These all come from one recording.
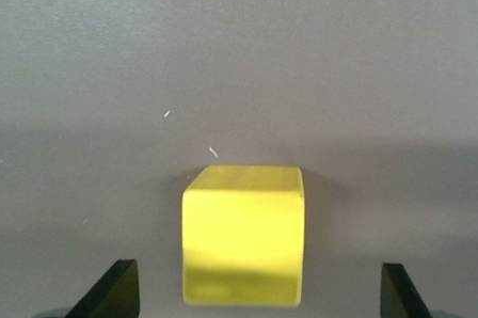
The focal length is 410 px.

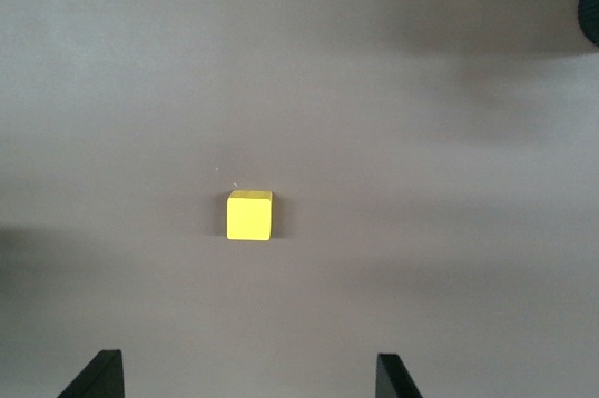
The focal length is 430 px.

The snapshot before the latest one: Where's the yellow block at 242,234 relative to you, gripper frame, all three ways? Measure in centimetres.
0.8 centimetres left / 1.5 centimetres up / 0.3 centimetres forward.
